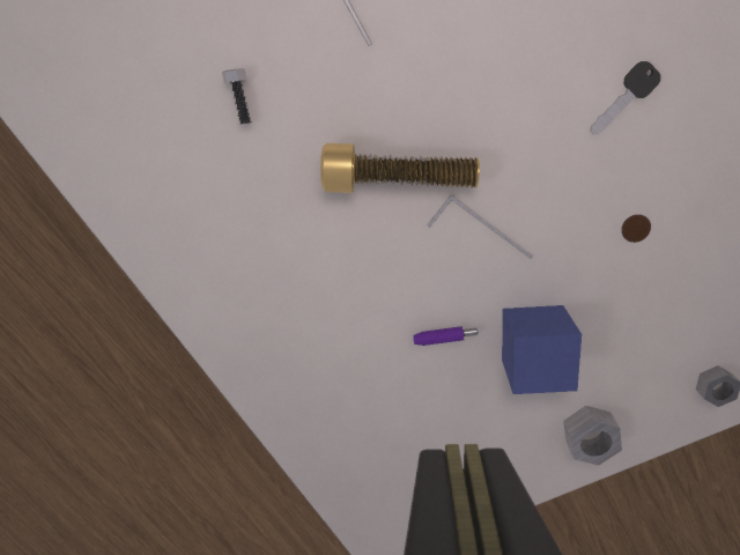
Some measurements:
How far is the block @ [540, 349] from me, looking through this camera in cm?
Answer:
Depth: 35.7cm.
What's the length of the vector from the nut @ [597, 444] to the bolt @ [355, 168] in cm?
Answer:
It's about 29.5cm.
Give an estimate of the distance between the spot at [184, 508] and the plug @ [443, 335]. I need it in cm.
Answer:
Best guess: 120.1cm.
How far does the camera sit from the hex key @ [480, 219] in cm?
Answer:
The hex key @ [480, 219] sits about 36.8cm away.
